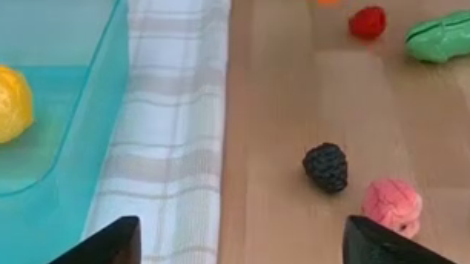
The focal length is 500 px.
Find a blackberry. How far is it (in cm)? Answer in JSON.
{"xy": [326, 165], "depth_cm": 26.3}
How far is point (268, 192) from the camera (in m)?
0.275
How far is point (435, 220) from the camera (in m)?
0.257
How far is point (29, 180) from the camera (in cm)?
28.3
